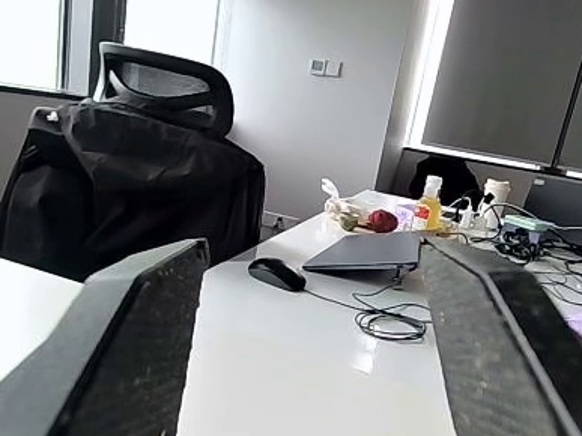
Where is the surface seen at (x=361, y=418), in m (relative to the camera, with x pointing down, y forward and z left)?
(0.197, 0.445, -0.069)

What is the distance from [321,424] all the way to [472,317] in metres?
0.395

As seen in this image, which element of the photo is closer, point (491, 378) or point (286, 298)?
point (491, 378)

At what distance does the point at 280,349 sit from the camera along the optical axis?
54.9cm

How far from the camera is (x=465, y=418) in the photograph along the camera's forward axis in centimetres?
7.7

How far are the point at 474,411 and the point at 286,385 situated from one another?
433 millimetres

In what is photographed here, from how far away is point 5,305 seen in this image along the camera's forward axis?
0.532 metres

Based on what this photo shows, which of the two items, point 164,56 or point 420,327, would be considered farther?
point 164,56

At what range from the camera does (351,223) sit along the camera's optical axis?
1.241 meters

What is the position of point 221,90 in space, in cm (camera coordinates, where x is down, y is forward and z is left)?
(-24.6, 88.8, 13.3)

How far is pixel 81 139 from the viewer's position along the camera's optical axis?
82.1cm

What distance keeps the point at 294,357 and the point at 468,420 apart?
48.3 centimetres

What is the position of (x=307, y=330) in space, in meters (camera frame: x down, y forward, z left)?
(0.152, 0.614, -0.023)

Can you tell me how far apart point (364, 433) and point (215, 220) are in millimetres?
489

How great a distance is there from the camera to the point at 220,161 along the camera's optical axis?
2.636 feet

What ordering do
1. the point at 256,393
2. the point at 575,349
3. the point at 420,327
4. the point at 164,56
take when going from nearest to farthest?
the point at 575,349, the point at 256,393, the point at 420,327, the point at 164,56

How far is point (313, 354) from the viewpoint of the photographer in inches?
21.69

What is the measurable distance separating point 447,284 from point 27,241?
3.048ft

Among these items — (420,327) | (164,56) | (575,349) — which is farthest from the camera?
(164,56)

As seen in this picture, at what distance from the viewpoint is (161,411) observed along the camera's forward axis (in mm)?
77

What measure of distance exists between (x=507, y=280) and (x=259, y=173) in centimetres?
82.5

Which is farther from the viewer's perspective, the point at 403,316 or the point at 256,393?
the point at 403,316

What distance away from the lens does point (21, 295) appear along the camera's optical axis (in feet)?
1.849
